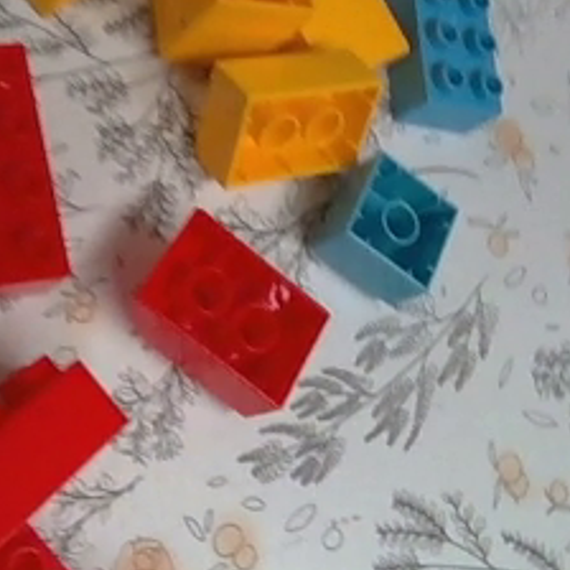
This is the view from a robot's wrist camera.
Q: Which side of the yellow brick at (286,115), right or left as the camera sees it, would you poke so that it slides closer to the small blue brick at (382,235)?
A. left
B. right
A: A. left
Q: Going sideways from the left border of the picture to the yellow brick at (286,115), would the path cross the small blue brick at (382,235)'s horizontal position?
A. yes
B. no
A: B. no
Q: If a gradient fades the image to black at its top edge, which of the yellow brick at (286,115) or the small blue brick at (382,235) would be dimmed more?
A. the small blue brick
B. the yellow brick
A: B. the yellow brick
